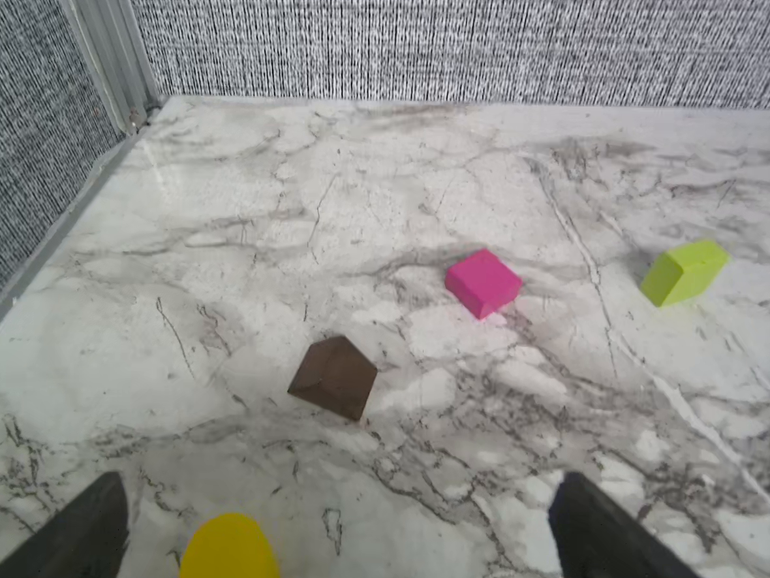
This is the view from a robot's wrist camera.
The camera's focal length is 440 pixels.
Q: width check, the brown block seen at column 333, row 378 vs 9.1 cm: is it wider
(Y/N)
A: N
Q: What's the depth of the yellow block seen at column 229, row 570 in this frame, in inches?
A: 5.8
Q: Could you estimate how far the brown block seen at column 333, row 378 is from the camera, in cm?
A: 20.7
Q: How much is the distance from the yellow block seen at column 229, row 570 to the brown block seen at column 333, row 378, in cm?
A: 8.2
